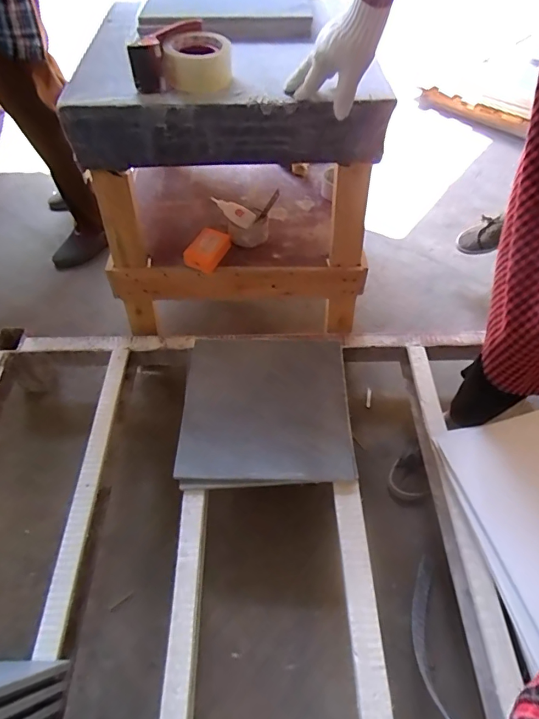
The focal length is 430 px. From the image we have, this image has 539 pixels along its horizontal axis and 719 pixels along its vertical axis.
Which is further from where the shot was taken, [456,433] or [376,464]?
[376,464]

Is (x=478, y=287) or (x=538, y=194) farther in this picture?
(x=478, y=287)

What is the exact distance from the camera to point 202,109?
618 mm

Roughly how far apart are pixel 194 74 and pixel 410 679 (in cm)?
103.2

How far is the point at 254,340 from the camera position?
0.906 meters

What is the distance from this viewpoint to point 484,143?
181.0cm

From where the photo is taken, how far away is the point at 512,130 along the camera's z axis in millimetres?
1710

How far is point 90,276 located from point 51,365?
386 millimetres

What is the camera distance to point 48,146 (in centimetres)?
109.5

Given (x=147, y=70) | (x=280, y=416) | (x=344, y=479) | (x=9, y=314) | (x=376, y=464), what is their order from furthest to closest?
(x=9, y=314)
(x=376, y=464)
(x=280, y=416)
(x=344, y=479)
(x=147, y=70)

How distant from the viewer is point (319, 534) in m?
0.842

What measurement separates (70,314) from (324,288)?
2.345 feet

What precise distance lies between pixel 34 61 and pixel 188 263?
0.604 meters

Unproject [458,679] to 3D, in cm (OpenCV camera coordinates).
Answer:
(31.5, 53.3, 72.5)

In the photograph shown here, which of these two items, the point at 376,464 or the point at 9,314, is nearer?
the point at 376,464

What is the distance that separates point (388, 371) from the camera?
105.2cm

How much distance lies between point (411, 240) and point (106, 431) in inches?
42.93

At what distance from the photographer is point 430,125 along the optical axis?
186.4cm

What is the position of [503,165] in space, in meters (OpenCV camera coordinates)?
(0.832, -0.690, 1.546)

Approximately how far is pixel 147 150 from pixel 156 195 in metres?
0.327

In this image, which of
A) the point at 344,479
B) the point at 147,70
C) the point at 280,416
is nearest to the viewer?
the point at 147,70

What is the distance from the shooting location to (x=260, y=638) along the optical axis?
76.0 cm

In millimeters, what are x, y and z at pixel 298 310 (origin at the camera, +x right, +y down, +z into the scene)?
(92, -155, 1390)
